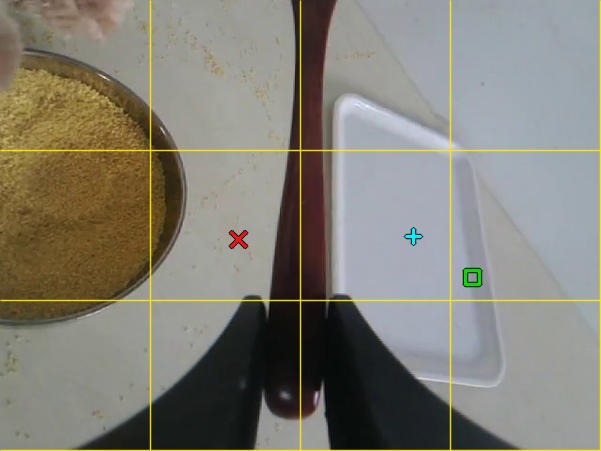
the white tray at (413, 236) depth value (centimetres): 46
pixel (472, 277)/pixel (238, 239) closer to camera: pixel (238, 239)
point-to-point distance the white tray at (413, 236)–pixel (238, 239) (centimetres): 19
